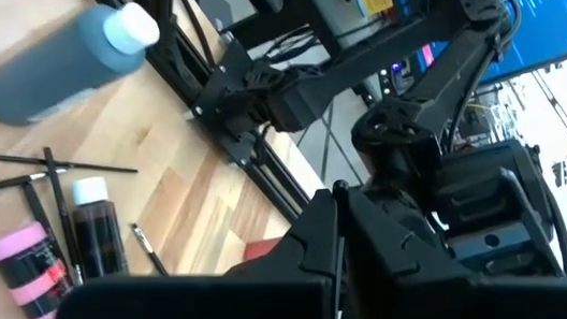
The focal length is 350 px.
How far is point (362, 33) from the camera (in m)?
1.032
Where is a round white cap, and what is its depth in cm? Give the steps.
Pixel: (130, 27)
Opposite edges: (111, 43), (150, 16)
Span in pixels = √((150 − 111)² + (43 − 16)²) = 47 px
True span ≈ 3.1 cm
Distance = focal length × true span ÷ span in pixels = 350 × 3.1 ÷ 47 = 23.1 cm
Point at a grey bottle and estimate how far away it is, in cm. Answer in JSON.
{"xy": [89, 53], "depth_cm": 22.6}
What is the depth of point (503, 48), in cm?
38.0
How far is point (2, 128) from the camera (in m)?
0.283
